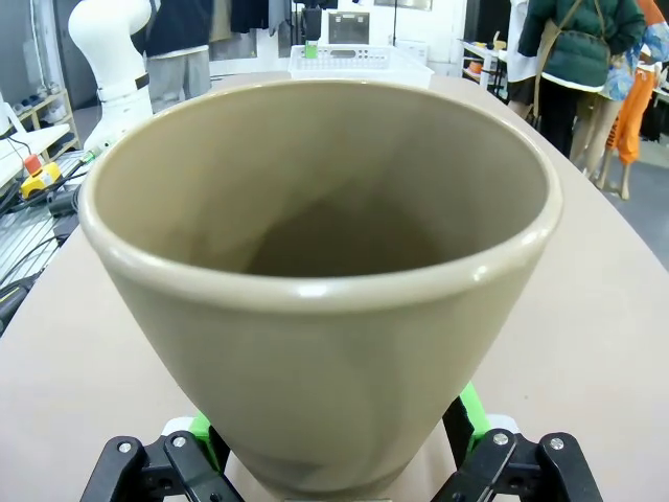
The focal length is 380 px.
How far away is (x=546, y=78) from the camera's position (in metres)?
1.384

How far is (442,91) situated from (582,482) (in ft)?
2.422

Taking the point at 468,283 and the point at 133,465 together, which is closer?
the point at 468,283

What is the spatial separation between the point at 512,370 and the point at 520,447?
0.426ft

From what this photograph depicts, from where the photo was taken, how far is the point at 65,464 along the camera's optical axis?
148 millimetres

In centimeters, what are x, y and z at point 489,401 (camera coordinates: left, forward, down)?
(-8.6, 19.1, 7.7)

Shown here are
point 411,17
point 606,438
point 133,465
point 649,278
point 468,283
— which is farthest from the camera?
point 411,17

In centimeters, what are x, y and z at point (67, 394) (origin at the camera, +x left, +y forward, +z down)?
(16.7, 18.3, 8.1)

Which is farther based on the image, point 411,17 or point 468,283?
point 411,17

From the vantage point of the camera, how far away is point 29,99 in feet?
6.819

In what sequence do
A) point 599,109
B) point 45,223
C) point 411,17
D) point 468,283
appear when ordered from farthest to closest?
point 411,17, point 599,109, point 45,223, point 468,283

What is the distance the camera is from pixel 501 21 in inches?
124.10

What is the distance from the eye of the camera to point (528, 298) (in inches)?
9.89

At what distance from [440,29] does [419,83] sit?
3.616 m

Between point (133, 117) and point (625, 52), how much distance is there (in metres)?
2.101

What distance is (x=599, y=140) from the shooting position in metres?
1.688

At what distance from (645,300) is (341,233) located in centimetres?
29.0

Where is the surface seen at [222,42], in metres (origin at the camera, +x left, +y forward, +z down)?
(1.185, 3.336, -2.298)

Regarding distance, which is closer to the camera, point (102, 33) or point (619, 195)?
point (102, 33)

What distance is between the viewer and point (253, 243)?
0.394ft

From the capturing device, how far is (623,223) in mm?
335

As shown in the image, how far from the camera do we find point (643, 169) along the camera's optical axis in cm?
257.4

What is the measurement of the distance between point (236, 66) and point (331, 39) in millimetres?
1037
